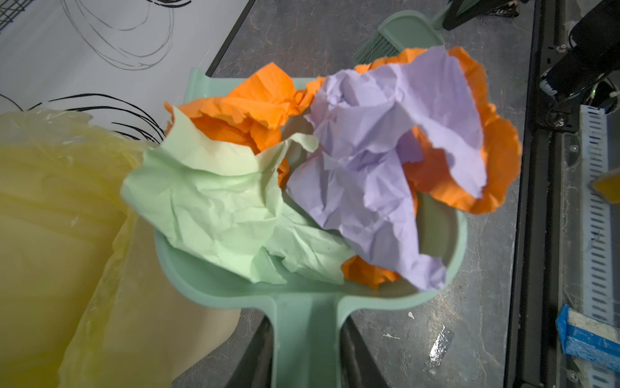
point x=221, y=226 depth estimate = 0.093 metres
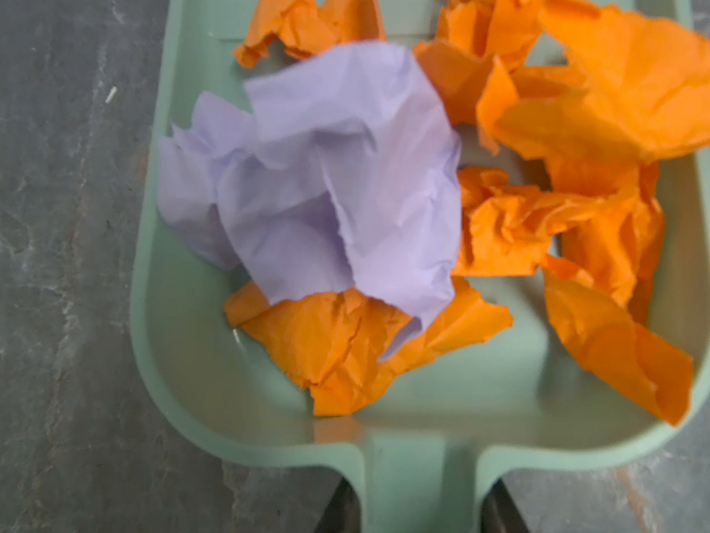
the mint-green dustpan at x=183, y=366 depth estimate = 0.105 metres
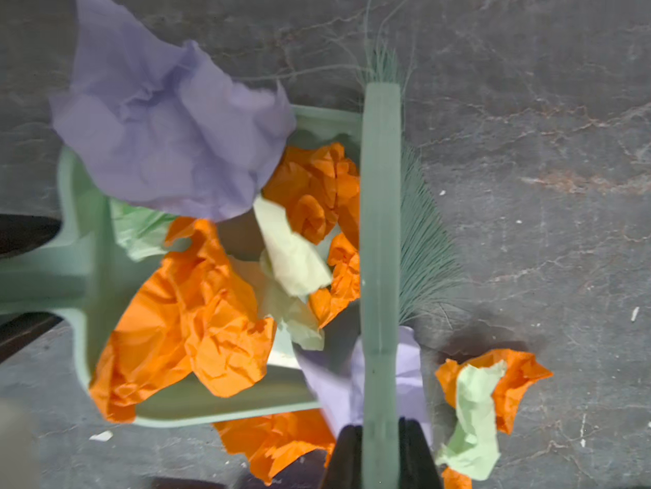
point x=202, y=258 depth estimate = 0.156 metres
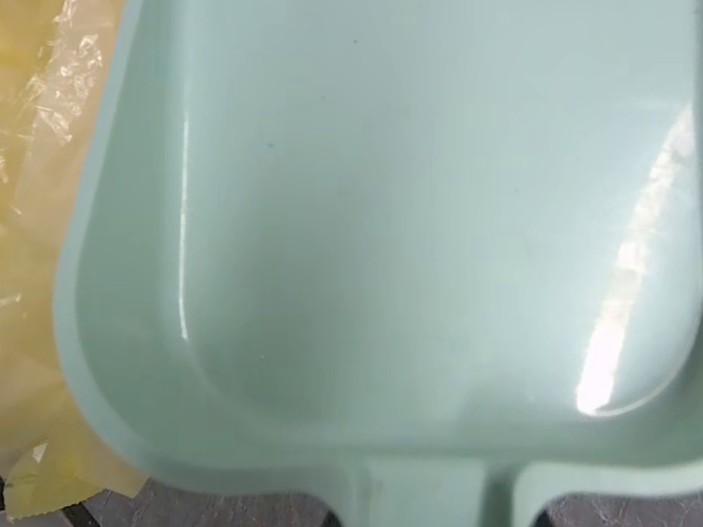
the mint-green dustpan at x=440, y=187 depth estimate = 0.128 metres
